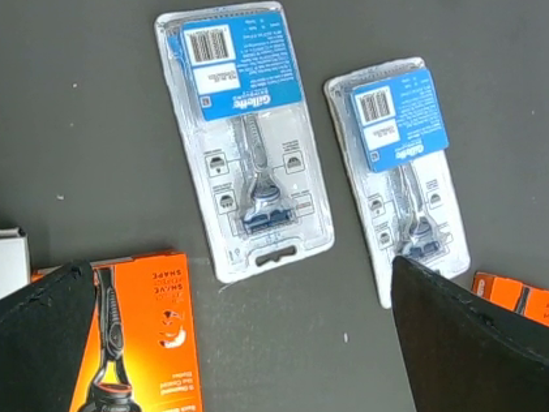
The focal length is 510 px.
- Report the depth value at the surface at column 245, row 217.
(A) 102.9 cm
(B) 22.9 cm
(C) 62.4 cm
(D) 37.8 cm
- D
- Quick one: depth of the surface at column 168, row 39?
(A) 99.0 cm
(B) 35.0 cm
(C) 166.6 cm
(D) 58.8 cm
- B
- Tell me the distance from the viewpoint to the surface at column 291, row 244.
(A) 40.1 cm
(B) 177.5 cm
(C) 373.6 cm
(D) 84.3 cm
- A
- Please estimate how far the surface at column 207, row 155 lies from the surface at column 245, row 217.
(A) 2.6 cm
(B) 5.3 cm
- B
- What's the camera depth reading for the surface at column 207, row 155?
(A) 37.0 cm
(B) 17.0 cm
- A
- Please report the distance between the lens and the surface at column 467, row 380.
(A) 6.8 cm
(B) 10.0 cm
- B
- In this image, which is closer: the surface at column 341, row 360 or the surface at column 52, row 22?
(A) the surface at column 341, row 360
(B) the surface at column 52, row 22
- B
